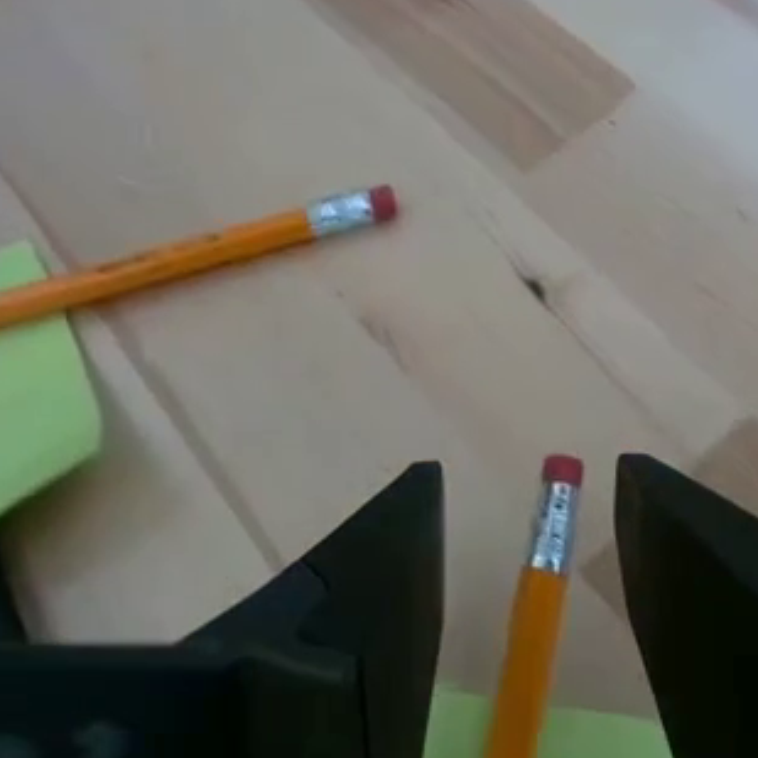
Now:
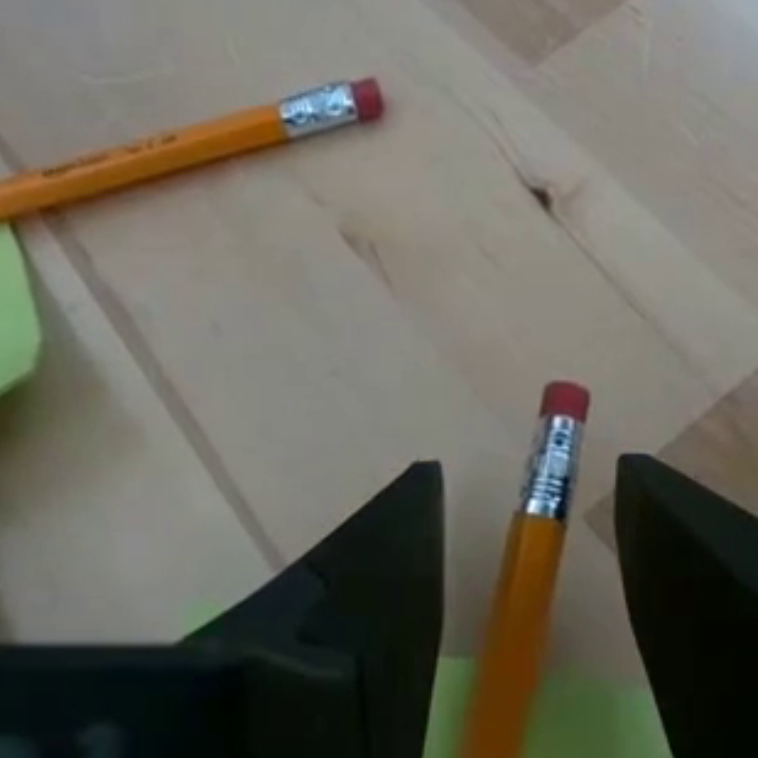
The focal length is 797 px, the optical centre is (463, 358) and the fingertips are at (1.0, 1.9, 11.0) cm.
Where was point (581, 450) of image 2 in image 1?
[578, 513]
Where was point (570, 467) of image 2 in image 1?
[569, 527]
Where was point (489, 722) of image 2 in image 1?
[506, 753]
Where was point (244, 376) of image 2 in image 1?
[279, 450]
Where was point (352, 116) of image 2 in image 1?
[369, 218]
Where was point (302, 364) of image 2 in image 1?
[330, 439]
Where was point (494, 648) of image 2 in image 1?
[505, 687]
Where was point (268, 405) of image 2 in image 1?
[301, 476]
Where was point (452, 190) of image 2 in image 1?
[458, 283]
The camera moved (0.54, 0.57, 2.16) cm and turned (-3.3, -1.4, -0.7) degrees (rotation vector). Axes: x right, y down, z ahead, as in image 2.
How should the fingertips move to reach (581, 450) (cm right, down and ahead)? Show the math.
Match in image 1: (578, 513)
Lens distortion: small
With the camera's turn undone = (578, 513) rotated by (3.3, 1.4, 0.7) degrees = (595, 468)
Shift in y = 468 - 450 = 18 px
Pixels from centre = 468 - 358 = 110 px
Depth = (focal length * move down - pixels from centre * move ahead) / shift = (797 * 0.57 - 110 * 2.16) / 18 = (454.29 - 237.6) / 18 = 216.69 / 18 = 12.0 cm
Right of the camera = (x - centre x) * depth / focal length = (581 - 463) * 12.0 / 797 = 1.8 cm
Down from the camera = (y - centre y) * depth / focal length = (450 - 358) * 12.0 / 797 = 1.4 cm
Offset = (right, down, depth) - fingertips = (1.8, 1.4, 12.0) - (1.0, 1.9, 11.0) = (0.8, -0.5, 1.0) cm
Is that point where the fingertips would close? maybe
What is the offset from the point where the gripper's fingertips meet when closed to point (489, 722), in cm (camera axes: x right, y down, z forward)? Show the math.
Match in image 1: (506, 753)
Lens distortion: small
With the camera's turn undone = (506, 753) rotated by (3.3, 1.4, 0.7) degrees = (520, 698)
Shift in x = 520 - 489 = 31 px
Pixels from centre = 520 - 463 = 57 px
Depth = (focal length * move right - pixels from centre * move ahead) / shift = (797 * 0.54 - 57 * 2.16) / 31 = (430.38 - 123.12) / 31 = 307.26 / 31 = 9.9 cm
Right of the camera = (x - centre x) * depth / focal length = (489 - 463) * 9.9 / 797 = 0.3 cm
Down from the camera = (y - centre y) * depth / focal length = (722 - 358) * 9.9 / 797 = 4.5 cm
Offset = (right, down, depth) - fingertips = (0.3, 4.5, 9.9) - (1.0, 1.9, 11.0) = (-0.7, 2.6, -1.1) cm
Is that point where the fingertips would close? no
